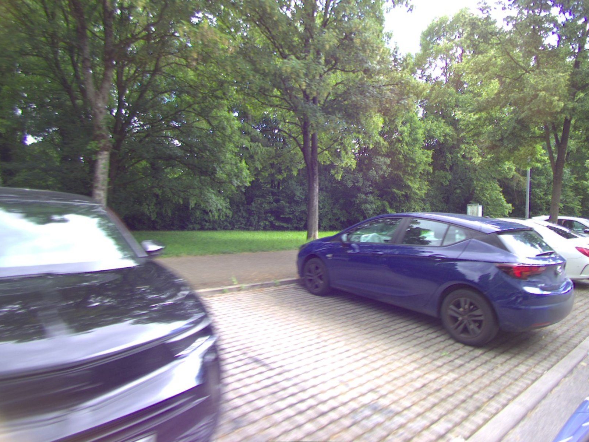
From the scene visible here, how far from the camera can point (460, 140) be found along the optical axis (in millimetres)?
35866

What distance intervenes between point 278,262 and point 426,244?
4.67 m

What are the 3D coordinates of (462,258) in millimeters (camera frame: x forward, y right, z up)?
(4235, 1979, -417)

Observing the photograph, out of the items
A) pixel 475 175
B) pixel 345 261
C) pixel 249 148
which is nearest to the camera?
pixel 345 261

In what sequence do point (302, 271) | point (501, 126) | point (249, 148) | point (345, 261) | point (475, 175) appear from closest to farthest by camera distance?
point (345, 261) < point (302, 271) < point (501, 126) < point (249, 148) < point (475, 175)

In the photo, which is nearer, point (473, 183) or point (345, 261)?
point (345, 261)

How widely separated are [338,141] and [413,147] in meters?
15.3

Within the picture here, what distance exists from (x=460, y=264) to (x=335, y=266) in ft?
6.78

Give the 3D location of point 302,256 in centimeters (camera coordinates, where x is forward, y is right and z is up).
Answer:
(657, 15, -61)

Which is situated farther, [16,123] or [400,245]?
[16,123]

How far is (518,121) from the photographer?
31.5 ft

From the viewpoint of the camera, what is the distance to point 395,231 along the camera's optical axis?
5056 millimetres

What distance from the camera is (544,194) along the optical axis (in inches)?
1426

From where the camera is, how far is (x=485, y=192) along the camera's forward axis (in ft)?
105

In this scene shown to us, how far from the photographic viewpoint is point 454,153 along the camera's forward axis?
105 feet

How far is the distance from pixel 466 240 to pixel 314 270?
8.83 feet

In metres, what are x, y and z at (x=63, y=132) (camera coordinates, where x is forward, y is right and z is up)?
(17.04, -10.59, 3.93)

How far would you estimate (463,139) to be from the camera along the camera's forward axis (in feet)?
125

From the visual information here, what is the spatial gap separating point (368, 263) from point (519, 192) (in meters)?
38.7

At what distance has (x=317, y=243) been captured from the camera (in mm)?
6310

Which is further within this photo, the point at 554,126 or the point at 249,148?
the point at 249,148

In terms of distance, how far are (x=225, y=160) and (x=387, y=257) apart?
14.3 meters

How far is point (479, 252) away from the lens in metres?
4.14
